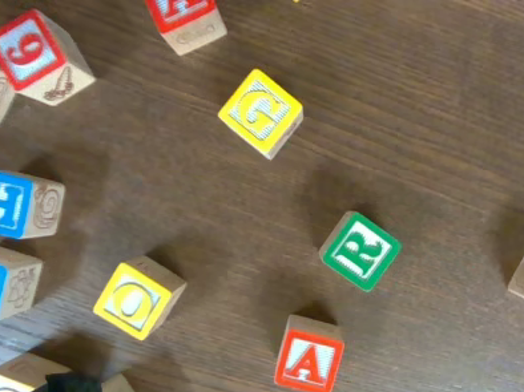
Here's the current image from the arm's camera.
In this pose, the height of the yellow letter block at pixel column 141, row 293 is 31mm.
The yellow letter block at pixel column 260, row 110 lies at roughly 211mm from the camera.
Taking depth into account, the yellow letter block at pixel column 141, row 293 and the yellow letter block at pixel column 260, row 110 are 109mm apart.
